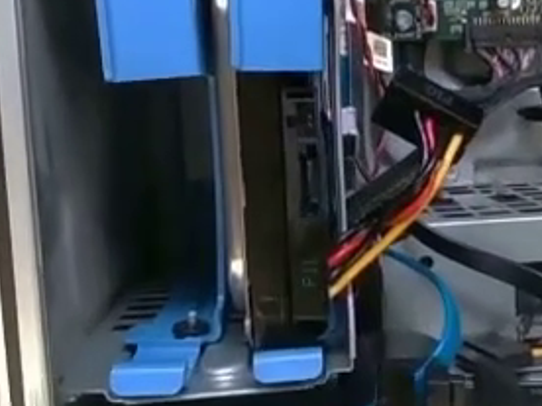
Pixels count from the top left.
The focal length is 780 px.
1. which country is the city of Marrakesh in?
Morocco
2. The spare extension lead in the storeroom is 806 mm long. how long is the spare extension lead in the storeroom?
The spare extension lead is 806 mm long.
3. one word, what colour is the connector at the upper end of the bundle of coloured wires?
Black
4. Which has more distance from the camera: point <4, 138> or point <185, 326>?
point <185, 326>
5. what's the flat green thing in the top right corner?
It's a circuit board.
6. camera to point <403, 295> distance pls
around 232 mm
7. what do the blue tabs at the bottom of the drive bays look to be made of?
Plastic
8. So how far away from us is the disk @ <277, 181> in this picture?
around 189 mm
